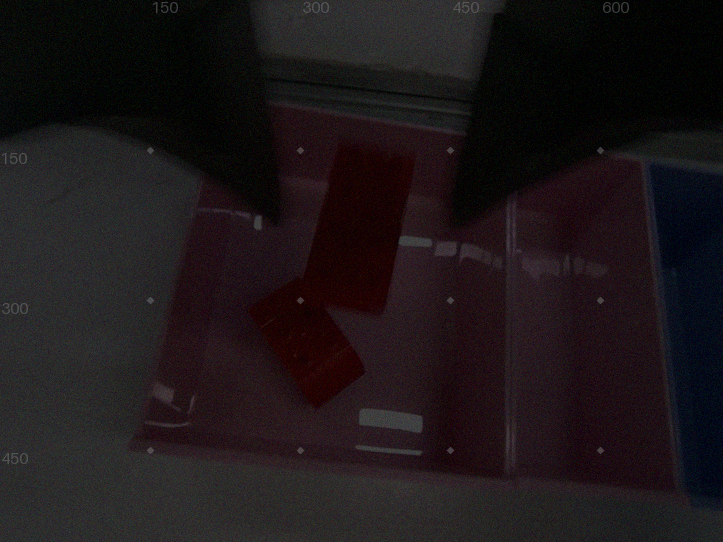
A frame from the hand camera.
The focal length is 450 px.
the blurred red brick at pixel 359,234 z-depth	164 mm.
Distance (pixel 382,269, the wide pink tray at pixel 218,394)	131 mm.
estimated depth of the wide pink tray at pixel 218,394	238 mm.
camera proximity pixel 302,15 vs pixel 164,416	Pixel 164,416.
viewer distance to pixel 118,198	271 mm.
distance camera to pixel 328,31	320 mm.
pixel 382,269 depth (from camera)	162 mm.
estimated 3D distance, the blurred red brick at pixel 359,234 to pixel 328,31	226 mm.
